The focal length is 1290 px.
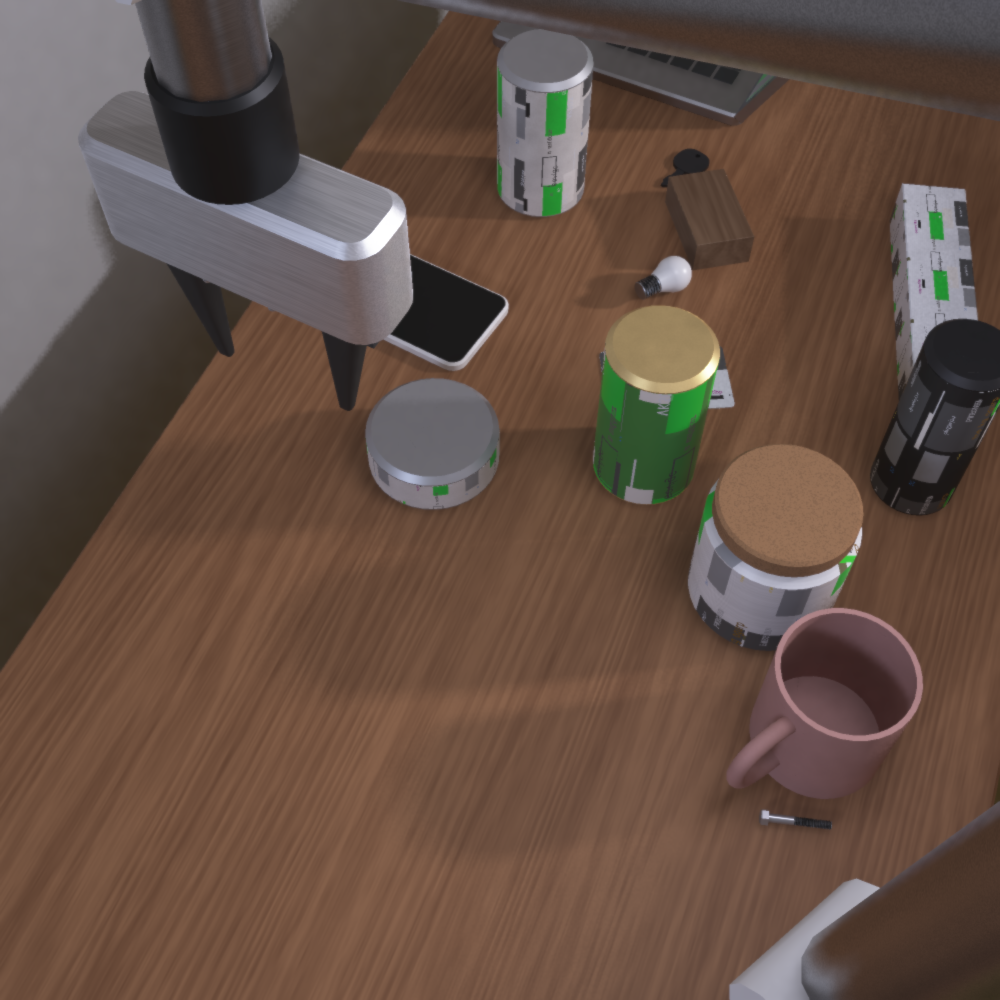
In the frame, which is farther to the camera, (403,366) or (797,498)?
(403,366)

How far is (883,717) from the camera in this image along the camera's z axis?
28.46 inches

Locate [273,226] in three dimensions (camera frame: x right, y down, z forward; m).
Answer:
(-0.088, -0.106, 0.497)

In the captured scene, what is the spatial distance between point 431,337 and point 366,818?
1.118 ft

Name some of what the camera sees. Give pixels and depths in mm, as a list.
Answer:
- jar [774, 543]: 689 mm
- block [709, 219]: 927 mm

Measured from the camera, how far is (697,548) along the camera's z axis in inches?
29.35

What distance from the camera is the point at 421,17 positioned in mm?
1469

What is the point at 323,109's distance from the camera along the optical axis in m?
1.302

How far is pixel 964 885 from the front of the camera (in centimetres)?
31.4

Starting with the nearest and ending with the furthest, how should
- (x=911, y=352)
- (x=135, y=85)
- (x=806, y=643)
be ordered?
(x=806, y=643) → (x=911, y=352) → (x=135, y=85)

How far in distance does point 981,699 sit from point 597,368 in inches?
12.85

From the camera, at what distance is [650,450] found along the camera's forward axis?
0.768m

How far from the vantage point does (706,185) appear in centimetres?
94.6

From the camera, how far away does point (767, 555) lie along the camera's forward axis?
0.685 meters

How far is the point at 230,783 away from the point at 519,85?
0.491 metres

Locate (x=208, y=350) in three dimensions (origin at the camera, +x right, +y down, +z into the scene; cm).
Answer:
(-27.9, -14.3, 123.0)

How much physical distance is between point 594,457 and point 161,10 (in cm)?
45.4

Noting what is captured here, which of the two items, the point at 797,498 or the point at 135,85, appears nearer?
the point at 797,498
